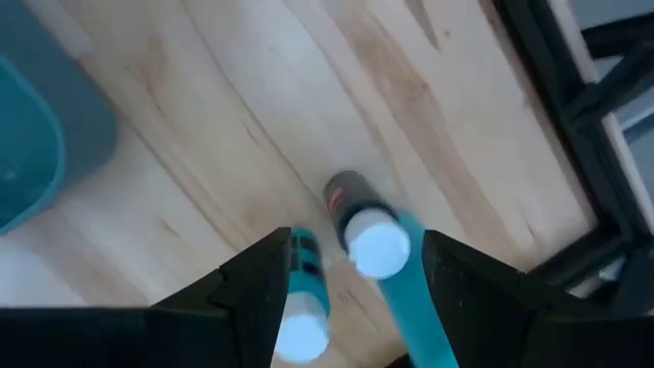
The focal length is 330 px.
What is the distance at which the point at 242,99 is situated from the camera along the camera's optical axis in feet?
0.721

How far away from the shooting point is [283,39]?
0.700 ft

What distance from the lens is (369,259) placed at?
14.6 cm

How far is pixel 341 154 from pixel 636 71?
0.624 feet

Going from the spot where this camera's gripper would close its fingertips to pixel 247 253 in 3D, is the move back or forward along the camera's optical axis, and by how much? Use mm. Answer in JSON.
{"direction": "back", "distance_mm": 24}

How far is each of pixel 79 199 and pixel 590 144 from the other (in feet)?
1.178

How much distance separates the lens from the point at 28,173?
21.5 centimetres

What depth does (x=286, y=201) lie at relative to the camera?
0.240 metres

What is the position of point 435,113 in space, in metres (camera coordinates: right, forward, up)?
(0.076, 0.236, 0.051)

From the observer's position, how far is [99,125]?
0.629ft

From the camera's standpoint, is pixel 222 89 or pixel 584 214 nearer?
pixel 222 89

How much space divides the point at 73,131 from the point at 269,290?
0.450 feet

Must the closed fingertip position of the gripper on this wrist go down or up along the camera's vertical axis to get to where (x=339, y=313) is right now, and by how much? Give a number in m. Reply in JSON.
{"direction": "down", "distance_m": 0.085}

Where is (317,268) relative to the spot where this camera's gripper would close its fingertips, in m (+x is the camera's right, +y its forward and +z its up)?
(-0.018, 0.089, -0.031)

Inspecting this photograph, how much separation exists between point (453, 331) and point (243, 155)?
180mm

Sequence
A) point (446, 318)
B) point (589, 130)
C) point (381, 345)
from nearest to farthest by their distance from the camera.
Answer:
point (446, 318) < point (589, 130) < point (381, 345)

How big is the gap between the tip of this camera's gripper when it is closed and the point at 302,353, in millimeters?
81

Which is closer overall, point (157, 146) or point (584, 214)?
point (157, 146)

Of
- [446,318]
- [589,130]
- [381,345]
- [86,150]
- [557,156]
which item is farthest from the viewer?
[381,345]

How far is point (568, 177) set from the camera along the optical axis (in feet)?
0.846

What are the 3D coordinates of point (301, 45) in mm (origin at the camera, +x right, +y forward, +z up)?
(-18, 215, 91)

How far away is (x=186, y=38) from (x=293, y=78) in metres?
0.071

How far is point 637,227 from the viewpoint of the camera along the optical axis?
25.2cm

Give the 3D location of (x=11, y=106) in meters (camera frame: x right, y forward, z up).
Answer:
(-0.198, 0.205, 0.049)

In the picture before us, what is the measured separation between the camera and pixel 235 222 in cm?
24.0

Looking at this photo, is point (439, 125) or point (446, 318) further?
point (439, 125)

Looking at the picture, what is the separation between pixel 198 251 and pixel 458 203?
199 mm
